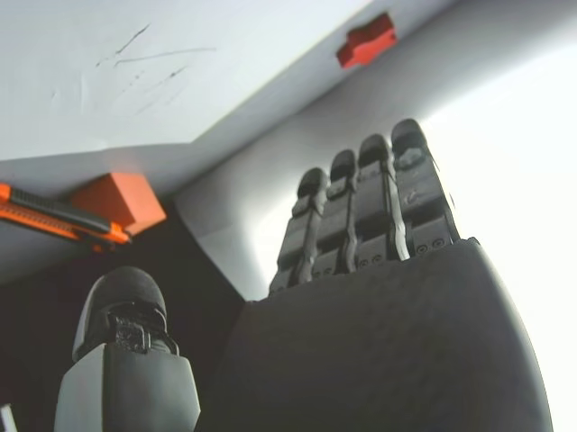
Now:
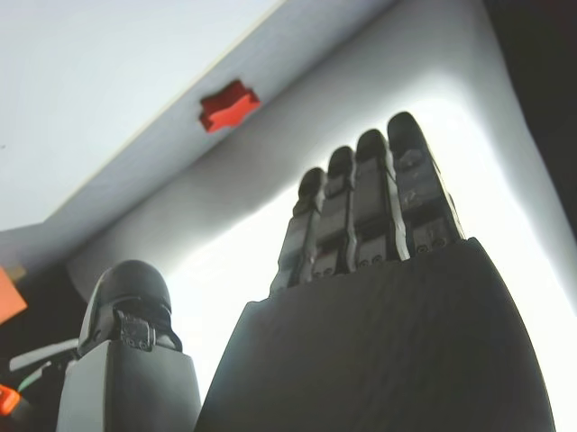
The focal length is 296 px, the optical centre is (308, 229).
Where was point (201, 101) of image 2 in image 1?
[348, 33]
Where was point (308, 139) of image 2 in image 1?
[430, 84]
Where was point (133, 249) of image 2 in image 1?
[237, 188]
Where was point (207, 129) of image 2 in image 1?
[342, 64]
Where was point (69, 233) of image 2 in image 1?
[193, 163]
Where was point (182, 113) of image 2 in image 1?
[329, 46]
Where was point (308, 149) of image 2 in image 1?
[428, 95]
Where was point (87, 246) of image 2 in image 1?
[196, 181]
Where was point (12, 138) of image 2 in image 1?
[222, 43]
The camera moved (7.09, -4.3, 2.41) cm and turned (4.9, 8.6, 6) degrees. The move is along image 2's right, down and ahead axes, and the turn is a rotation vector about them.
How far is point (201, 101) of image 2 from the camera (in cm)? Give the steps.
Match in image 1: (348, 33)
Lens distortion: small
With the camera's turn undone = (348, 33) rotated by (-4.9, -8.6, -6) degrees = (284, 68)
Shift in x = 284 - 201 = 83 px
Pixels from centre = 284 - 308 = -24 px
Depth = (focal length × move right - pixels from centre × move ahead) / shift = (296 × 7.09 - (-24) × 2.41) / 83 = (2098.64 - (-57.84)) / 83 = 2156.48 / 83 = 26.0 cm
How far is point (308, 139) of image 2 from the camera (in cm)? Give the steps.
Match in image 1: (430, 84)
Lens distortion: small
With the camera's turn undone = (430, 84) rotated by (-4.9, -8.6, -6) degrees = (364, 111)
Shift in x = 364 - 308 = 56 px
Pixels from centre = 364 - 308 = 56 px
Depth = (focal length × move right - pixels from centre × move ahead) / shift = (296 × 7.09 - 56 × 2.41) / 56 = (2098.64 - 134.96) / 56 = 1963.68 / 56 = 35.1 cm
